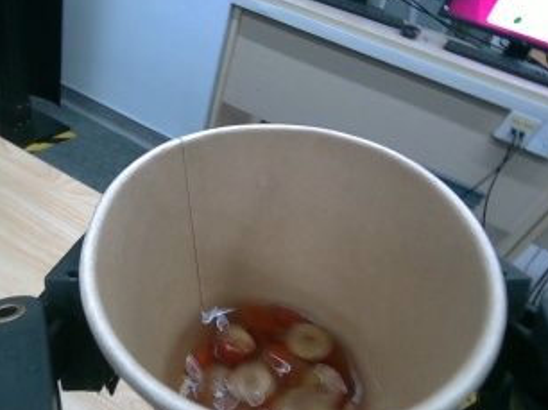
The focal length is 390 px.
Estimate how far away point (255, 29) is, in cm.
135.8
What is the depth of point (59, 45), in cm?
148.9
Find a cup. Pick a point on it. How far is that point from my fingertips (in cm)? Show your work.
Where the fingertips would meet: at (264, 228), depth ≈ 11.2 cm
Cup: at (285, 251), depth ≈ 12.7 cm
Forward = object depth − fingertip depth = 12.7 − 11.2 = 1.5 cm
Right of the fingertips ≈ 0.8 cm
Down from the fingertips ≈ 0.8 cm
Straight-line distance = √(forward² + right² + down²) = √(1.5² + 0.8² + 0.8²) = 1.9 cm
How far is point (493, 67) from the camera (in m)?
1.250
